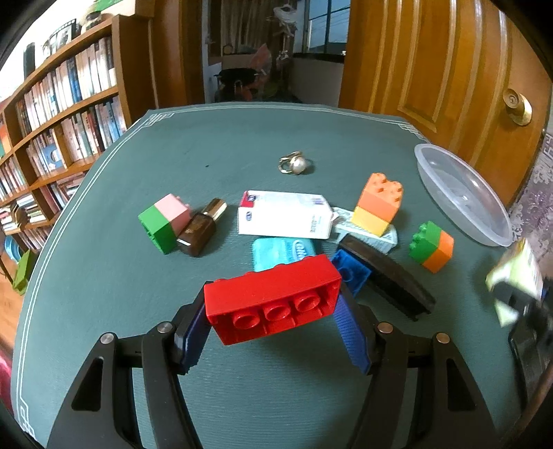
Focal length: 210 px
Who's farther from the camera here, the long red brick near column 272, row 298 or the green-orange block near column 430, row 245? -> Looks like the green-orange block.
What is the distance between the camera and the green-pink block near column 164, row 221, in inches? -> I'd estimate 6.3 in.
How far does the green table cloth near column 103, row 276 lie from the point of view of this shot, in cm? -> That's 15.5 cm.
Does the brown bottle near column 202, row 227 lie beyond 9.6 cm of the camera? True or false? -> true
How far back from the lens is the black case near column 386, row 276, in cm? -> Somewhere near 14.5 cm.
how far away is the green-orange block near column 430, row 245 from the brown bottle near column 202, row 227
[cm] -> That's roughly 21.3 cm.
